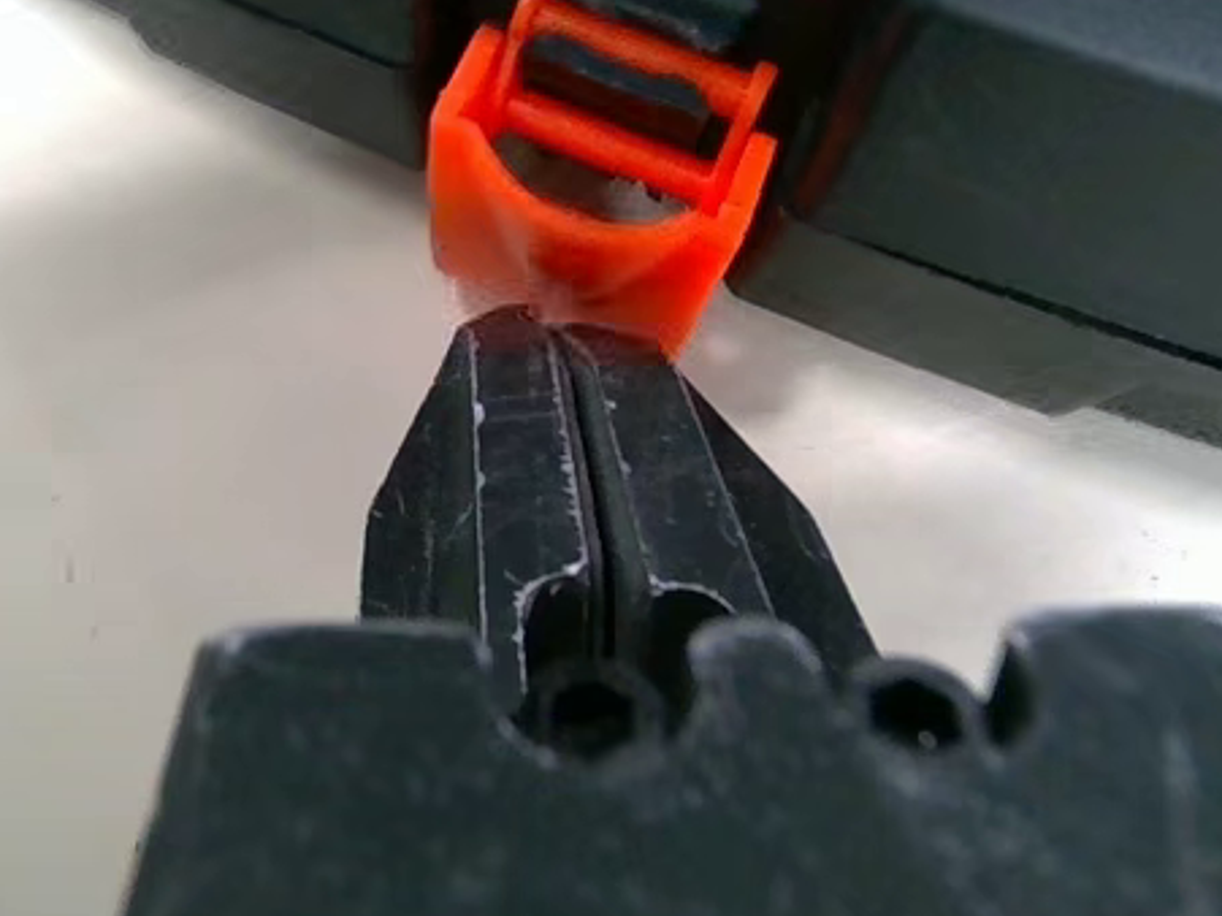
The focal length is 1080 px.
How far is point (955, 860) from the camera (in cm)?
4.3
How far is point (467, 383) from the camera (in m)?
0.080
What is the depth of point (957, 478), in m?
0.107
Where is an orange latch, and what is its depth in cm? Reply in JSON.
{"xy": [643, 280], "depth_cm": 8.5}
